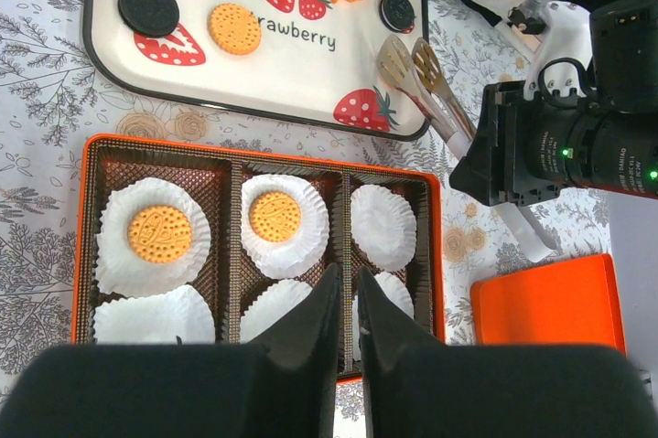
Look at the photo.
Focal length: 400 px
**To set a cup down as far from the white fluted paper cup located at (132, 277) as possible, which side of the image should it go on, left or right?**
right

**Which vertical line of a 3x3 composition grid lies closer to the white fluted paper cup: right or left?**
left

